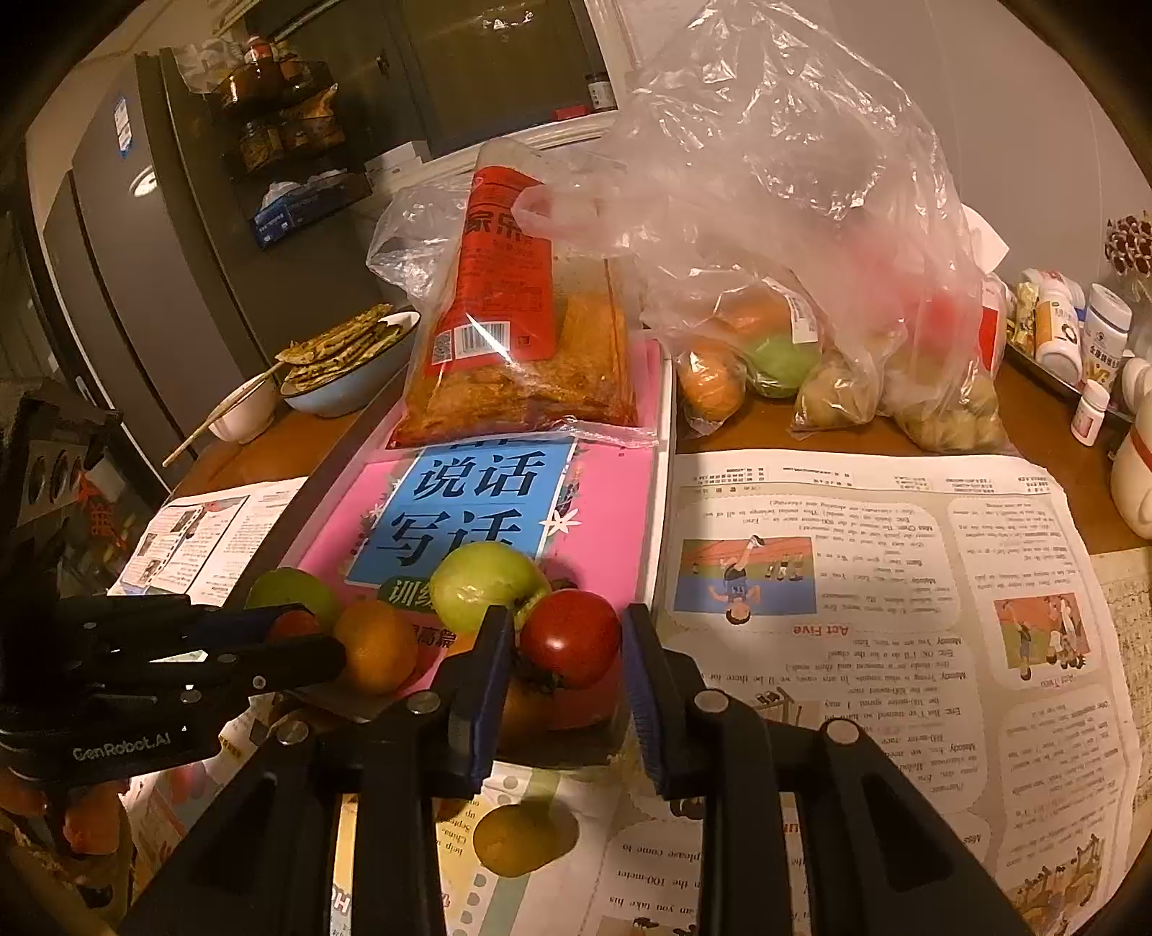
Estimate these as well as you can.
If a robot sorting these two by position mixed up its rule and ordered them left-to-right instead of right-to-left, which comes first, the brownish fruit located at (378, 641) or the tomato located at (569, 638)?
the brownish fruit
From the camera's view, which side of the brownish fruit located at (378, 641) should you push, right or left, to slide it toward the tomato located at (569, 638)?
left
